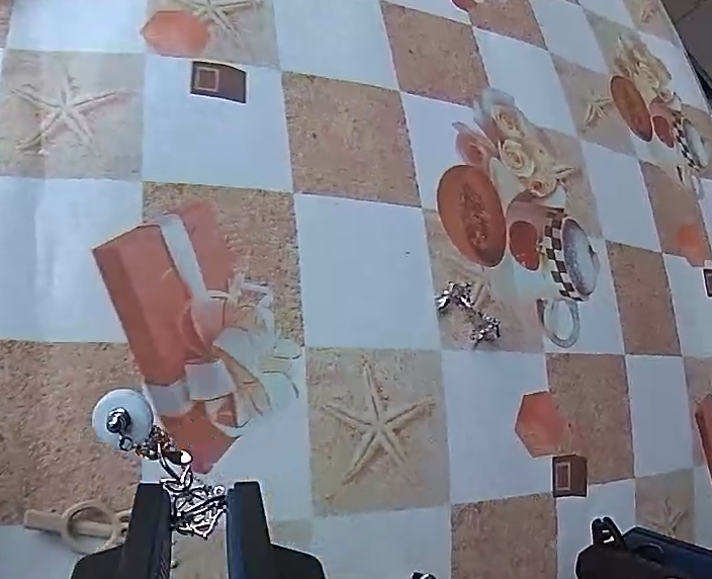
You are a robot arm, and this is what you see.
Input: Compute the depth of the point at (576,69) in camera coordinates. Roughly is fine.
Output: 40cm
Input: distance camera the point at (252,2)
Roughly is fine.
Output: 29cm
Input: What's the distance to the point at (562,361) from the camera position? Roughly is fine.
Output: 31cm
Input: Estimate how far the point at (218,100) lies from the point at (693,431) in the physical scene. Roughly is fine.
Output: 33cm
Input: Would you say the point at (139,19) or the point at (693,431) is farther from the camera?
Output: The point at (693,431)
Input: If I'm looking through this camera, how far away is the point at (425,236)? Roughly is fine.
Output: 29cm
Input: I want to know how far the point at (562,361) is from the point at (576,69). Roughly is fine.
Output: 21cm
